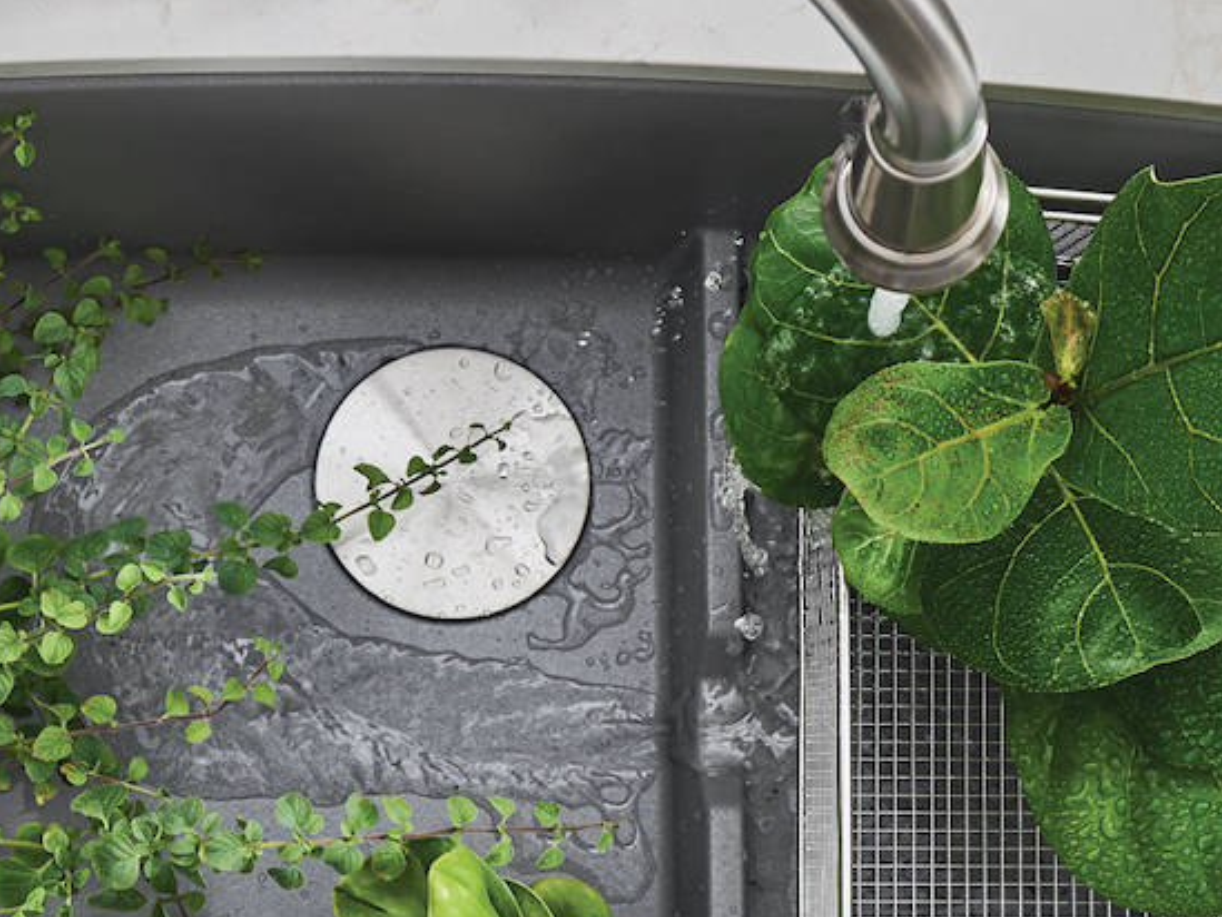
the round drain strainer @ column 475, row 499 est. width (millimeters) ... 114
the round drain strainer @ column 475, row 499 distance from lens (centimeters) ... 95
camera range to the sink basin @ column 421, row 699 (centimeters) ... 95
